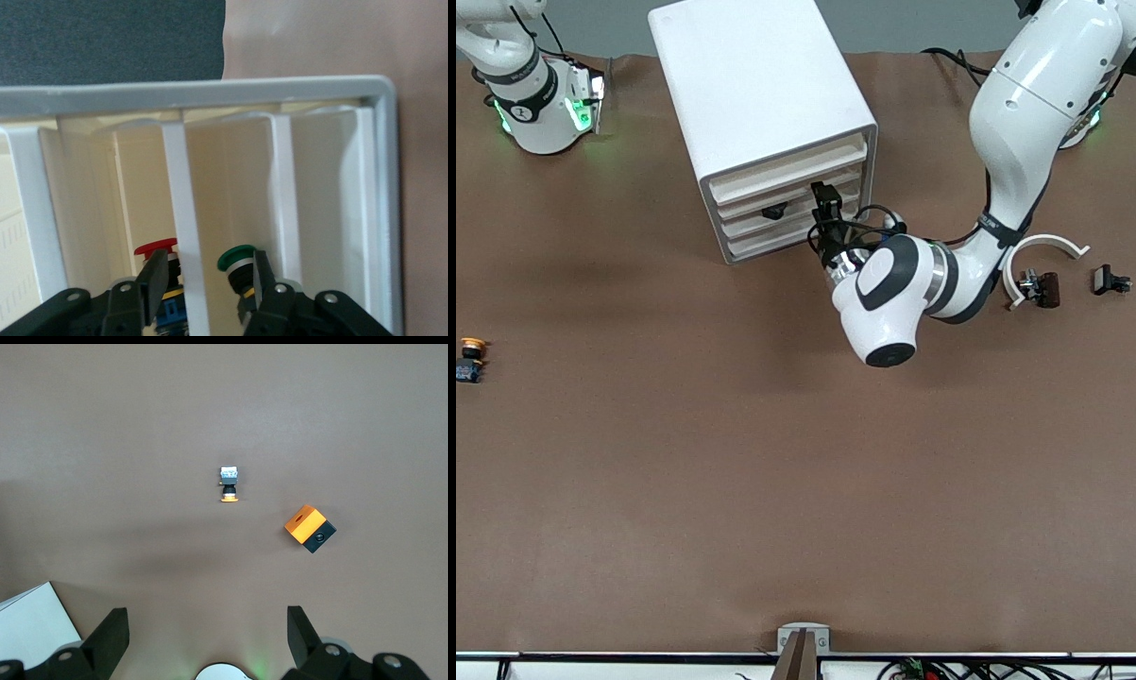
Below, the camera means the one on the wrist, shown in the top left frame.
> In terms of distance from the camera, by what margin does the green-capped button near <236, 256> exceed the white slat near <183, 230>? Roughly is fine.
Around 79 mm.
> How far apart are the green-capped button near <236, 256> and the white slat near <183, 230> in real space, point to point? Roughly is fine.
Around 94 mm.
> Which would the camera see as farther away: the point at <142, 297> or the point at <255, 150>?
The point at <255, 150>.
